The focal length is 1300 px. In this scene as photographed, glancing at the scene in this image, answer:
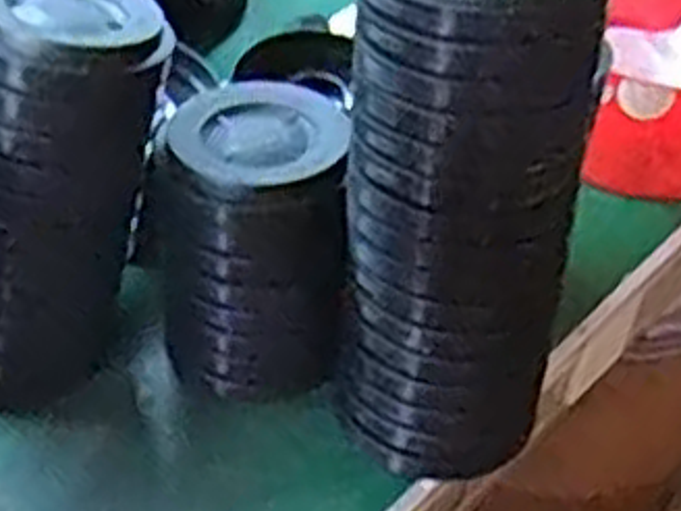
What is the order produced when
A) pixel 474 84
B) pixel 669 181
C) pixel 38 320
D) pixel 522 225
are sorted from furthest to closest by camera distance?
pixel 669 181 → pixel 38 320 → pixel 522 225 → pixel 474 84

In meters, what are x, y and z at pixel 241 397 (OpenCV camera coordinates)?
(-0.064, 0.093, 0.839)

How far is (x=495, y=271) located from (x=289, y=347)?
0.152m

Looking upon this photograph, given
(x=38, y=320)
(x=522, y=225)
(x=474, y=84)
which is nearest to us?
(x=474, y=84)

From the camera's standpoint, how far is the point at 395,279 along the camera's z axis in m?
0.748

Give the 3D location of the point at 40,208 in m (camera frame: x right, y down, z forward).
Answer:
(-0.177, -0.028, 0.752)

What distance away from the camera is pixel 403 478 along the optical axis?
803mm

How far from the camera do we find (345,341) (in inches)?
31.64

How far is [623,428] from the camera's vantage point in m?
1.593

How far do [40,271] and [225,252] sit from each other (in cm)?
11.3

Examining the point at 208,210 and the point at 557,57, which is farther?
the point at 208,210

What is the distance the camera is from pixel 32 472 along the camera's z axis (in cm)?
75.3

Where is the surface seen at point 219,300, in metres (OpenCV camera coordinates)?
(-0.075, 0.028, 0.802)

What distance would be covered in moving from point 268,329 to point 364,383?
0.226 ft

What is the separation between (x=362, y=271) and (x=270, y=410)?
131 mm

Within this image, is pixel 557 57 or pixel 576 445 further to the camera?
pixel 576 445

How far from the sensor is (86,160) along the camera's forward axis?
2.432 ft

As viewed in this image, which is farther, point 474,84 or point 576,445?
point 576,445

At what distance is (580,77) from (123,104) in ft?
0.818

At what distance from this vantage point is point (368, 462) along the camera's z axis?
81.1 cm

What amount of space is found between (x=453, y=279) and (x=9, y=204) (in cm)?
26.2

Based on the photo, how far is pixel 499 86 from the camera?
657mm

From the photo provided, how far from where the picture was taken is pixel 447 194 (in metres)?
0.696
